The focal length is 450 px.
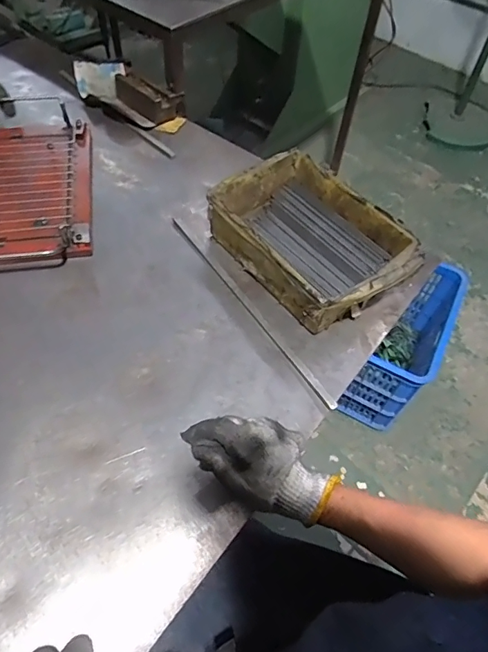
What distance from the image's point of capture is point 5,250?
600mm

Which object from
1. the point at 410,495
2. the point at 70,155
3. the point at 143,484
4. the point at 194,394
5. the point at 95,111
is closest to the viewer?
the point at 143,484

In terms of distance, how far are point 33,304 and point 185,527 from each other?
328 millimetres

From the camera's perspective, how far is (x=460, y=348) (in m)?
1.414

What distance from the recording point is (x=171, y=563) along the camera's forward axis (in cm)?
42.6

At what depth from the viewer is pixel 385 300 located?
0.622 metres

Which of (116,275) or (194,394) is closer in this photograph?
(194,394)

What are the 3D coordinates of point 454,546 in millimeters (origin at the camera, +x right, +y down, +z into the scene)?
(178, 186, 380)

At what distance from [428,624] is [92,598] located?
11.42 inches

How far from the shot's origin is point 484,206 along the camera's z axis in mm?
1827

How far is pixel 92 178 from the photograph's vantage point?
2.369 ft

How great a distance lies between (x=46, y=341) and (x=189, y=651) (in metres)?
0.384

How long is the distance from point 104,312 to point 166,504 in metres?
0.253

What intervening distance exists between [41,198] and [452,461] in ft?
3.792

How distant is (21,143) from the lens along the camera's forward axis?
0.736 metres

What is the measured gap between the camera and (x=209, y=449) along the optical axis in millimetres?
442

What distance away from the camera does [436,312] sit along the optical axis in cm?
133.1

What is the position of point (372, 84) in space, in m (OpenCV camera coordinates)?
(0.690, -1.300, 2.418)

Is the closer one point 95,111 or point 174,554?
point 174,554

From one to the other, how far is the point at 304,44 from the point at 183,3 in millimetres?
1046

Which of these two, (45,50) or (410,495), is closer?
(45,50)

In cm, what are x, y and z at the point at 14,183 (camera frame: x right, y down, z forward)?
(-35.2, -21.9, 69.0)

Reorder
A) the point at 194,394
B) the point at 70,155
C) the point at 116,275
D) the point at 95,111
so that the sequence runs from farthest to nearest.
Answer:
the point at 95,111, the point at 70,155, the point at 116,275, the point at 194,394
